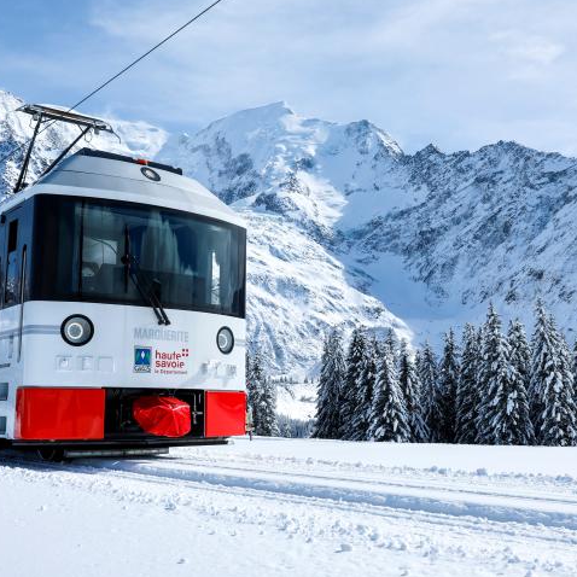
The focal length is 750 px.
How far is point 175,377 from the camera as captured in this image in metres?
9.47

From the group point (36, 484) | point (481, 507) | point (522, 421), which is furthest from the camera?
point (522, 421)

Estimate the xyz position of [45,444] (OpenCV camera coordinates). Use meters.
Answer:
(-2.86, 1.84, 8.77)

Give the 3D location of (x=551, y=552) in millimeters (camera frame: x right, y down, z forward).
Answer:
(1523, 1530, 4386)

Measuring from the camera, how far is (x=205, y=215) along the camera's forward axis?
1030cm

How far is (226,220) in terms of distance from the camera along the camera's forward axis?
419 inches

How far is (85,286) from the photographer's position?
9090 mm

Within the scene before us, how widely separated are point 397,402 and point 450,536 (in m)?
35.8

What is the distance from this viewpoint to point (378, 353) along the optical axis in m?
43.4

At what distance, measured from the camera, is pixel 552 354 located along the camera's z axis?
41.7 meters

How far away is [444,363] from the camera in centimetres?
5035

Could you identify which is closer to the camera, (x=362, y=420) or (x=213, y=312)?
(x=213, y=312)

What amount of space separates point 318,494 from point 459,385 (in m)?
41.0

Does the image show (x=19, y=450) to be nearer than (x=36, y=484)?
No

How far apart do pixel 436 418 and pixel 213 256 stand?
134 ft

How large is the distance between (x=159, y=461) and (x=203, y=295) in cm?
227

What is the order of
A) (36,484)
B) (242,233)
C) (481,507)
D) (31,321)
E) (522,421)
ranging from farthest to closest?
(522,421), (242,233), (31,321), (36,484), (481,507)

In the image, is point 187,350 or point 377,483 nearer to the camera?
point 377,483

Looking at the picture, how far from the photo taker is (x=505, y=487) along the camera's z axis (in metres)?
7.51

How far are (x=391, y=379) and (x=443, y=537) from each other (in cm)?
3613

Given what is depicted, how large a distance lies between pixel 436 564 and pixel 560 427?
129 ft

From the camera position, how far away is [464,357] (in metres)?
46.4

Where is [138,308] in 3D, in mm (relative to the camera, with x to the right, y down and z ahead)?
(-1880, 248, 9337)
